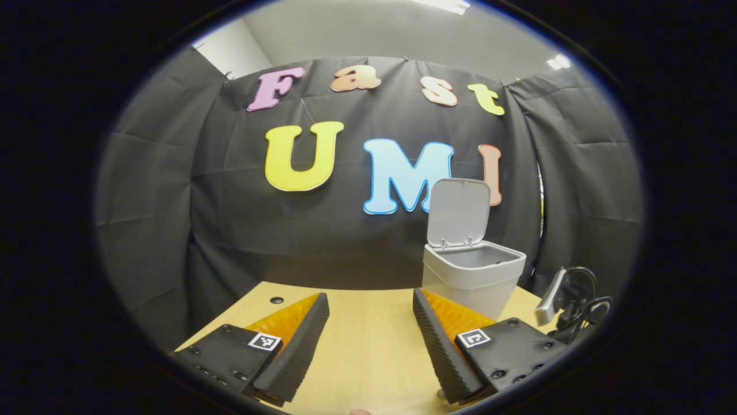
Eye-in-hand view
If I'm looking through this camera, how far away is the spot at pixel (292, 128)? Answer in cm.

69.6 cm

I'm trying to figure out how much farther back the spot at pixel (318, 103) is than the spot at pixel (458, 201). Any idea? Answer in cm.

20.1 cm

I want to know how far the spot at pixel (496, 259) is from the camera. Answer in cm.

42.4 cm

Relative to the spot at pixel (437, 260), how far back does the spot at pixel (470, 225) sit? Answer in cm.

12.0 cm

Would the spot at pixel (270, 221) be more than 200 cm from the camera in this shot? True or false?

false

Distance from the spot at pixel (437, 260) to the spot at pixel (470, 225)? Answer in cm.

21.6 cm

